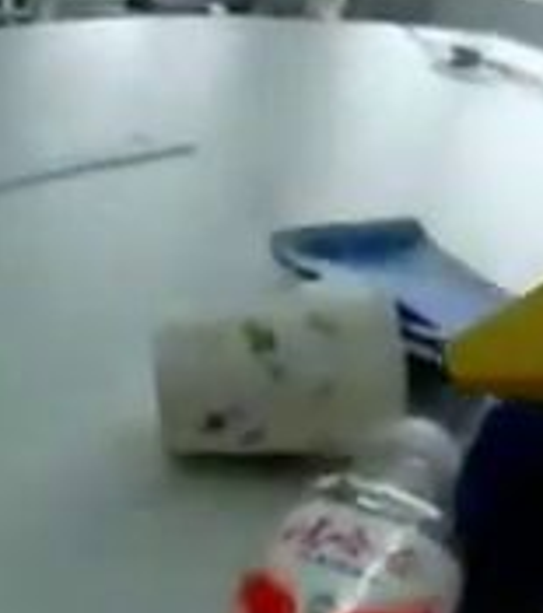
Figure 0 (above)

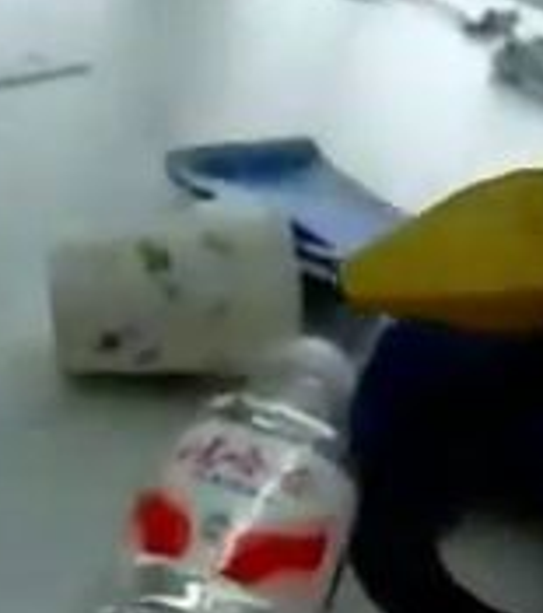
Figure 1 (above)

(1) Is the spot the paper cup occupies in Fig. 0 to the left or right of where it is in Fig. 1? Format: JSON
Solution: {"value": "right"}
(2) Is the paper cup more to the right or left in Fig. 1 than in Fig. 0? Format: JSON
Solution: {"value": "left"}
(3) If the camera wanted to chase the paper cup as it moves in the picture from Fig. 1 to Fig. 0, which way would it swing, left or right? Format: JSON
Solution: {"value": "right"}
